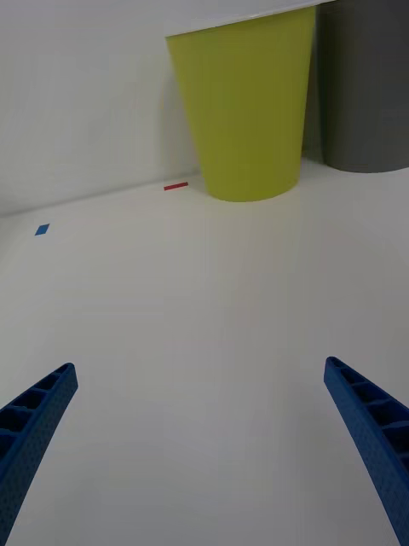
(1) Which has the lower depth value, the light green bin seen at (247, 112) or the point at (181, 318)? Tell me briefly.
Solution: The point at (181, 318) sits closer.
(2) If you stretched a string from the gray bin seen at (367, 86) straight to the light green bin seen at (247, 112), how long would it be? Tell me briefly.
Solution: ~17.6 centimeters
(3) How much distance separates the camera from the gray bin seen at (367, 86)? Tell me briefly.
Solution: It's about 45.8 centimeters away.
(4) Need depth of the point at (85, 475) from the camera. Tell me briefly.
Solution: About 23.1 centimeters from the camera.
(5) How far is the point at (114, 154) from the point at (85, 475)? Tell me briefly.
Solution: Approximately 53.5 centimeters.
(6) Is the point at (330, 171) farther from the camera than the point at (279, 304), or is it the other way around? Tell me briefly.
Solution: the point at (330, 171)
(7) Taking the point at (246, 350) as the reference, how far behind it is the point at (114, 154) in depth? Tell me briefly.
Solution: The gap is 32.4 centimeters.
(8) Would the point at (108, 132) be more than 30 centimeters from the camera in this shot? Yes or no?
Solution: yes
